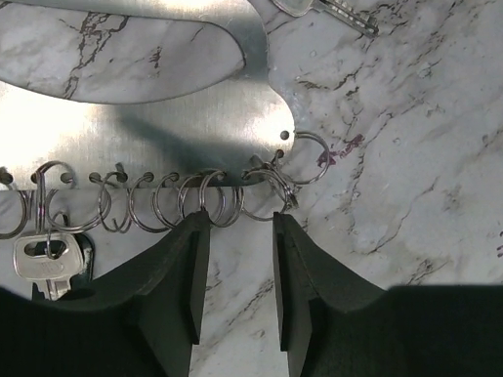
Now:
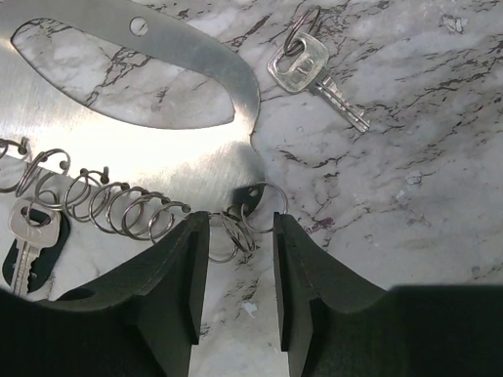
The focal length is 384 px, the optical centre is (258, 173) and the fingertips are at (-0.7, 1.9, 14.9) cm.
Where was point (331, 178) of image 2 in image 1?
[353, 94]
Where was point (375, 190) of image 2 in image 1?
[393, 94]
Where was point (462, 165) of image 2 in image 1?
[462, 45]
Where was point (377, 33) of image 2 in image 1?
out of view
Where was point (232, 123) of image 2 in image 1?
[245, 67]
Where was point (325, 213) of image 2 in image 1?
[354, 131]
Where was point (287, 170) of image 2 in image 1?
[310, 100]
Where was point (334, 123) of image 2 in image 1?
[344, 37]
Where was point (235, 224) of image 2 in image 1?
[275, 174]
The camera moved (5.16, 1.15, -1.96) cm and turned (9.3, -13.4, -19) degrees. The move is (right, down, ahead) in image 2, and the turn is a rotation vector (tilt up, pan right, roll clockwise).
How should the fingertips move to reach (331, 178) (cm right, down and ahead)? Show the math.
Same point in image 1: (353, 94)
Lens distortion: small
Without the rotation = (353, 94) rotated by (-9.3, 13.4, 19) degrees = (465, 206)
Parallax in x = 465 - 331 = 134 px
Pixels from centre = 465 - 258 = 207 px
Depth = (focal length * move right - pixels from centre * move ahead) / parallax = (384 * 5.16 - 207 * (-1.96)) / 134 = (1981.44 - (-405.72)) / 134 = 2387.16 / 134 = 17.8 cm
Right of the camera = (x - centre x) * depth / focal length = (331 - 258) * 17.8 / 384 = 3.4 cm
Down from the camera = (y - centre y) * depth / focal length = (178 - 173) * 17.8 / 384 = 0.2 cm
Offset = (right, down, depth) - fingertips = (3.4, 0.2, 17.8) - (-0.7, 1.9, 14.9) = (4.1, -1.7, 2.9) cm
Would the fingertips close on that exact spot? no
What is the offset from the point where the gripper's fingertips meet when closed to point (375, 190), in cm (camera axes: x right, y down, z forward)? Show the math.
Same point in image 1: (393, 94)
Lens distortion: small
Without the rotation = (393, 94) rotated by (-9.3, 13.4, 19) degrees = (512, 220)
Parallax in x = 512 - 375 = 137 px
Pixels from centre = 512 - 258 = 254 px
Depth = (focal length * move right - pixels from centre * move ahead) / parallax = (384 * 5.16 - 254 * (-1.96)) / 137 = (1981.44 - (-497.84)) / 137 = 2479.28 / 137 = 18.1 cm
Right of the camera = (x - centre x) * depth / focal length = (375 - 258) * 18.1 / 384 = 5.5 cm
Down from the camera = (y - centre y) * depth / focal length = (190 - 173) * 18.1 / 384 = 0.8 cm
Offset = (right, down, depth) - fingertips = (5.5, 0.8, 18.1) - (-0.7, 1.9, 14.9) = (6.2, -1.1, 3.2) cm
Would the fingertips close on that exact spot? no
